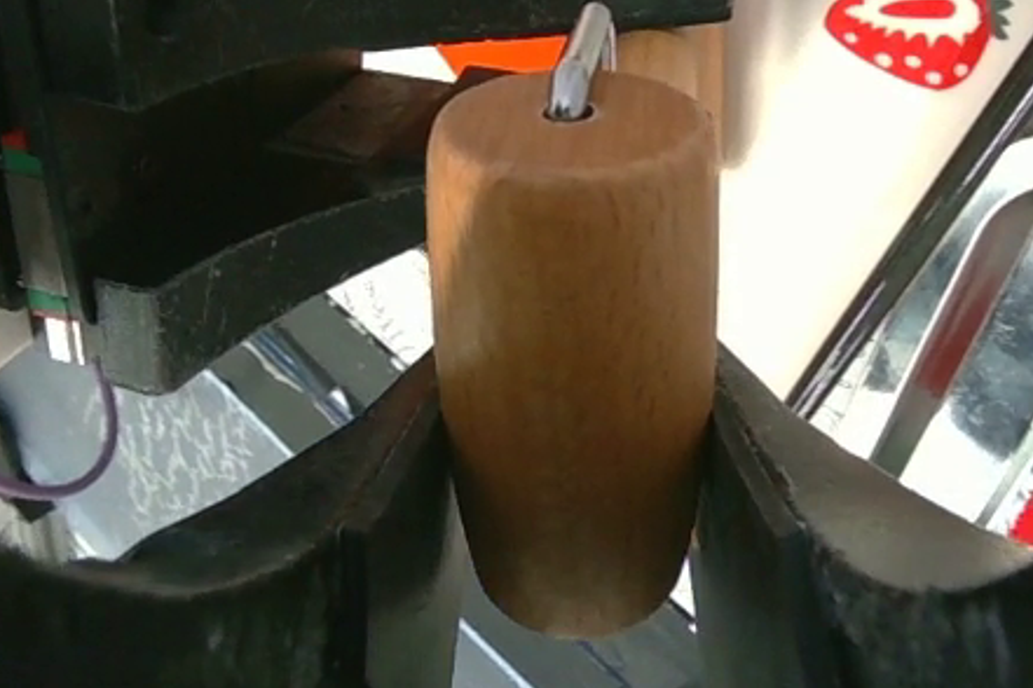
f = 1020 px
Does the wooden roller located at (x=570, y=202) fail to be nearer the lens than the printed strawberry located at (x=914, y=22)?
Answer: no
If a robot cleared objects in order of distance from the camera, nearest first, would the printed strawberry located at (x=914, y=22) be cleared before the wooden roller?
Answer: no
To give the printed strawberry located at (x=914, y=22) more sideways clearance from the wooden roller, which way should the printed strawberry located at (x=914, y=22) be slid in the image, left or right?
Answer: right
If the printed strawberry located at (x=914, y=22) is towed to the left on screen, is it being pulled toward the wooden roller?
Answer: yes
